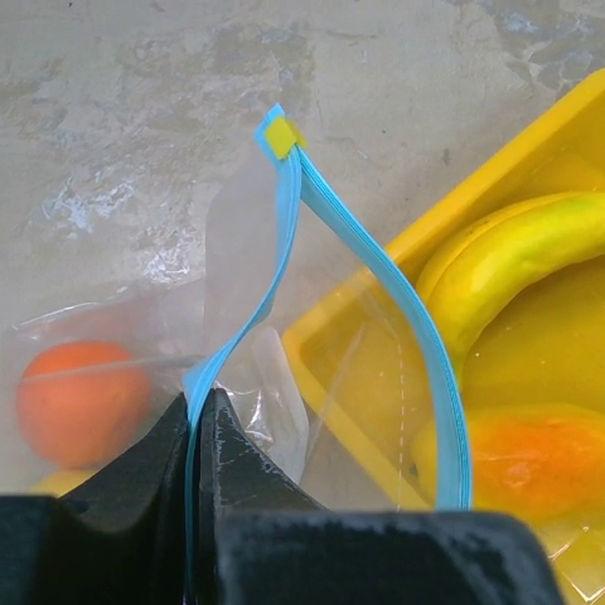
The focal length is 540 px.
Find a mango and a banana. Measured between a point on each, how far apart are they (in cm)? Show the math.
Mango: at (564, 463), depth ≈ 25.8 cm
Banana: at (548, 232), depth ≈ 26.2 cm
Difference across the image ≈ 11.2 cm
Depth difference = 26.2 - 25.8 = 0.4 cm
Distance = sqrt(difference across the image^2 + depth difference^2) = sqrt(11.2^2 + 0.4^2) = 11.2 cm
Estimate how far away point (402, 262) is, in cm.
28.6
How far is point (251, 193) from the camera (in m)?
0.363
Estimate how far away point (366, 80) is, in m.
0.370
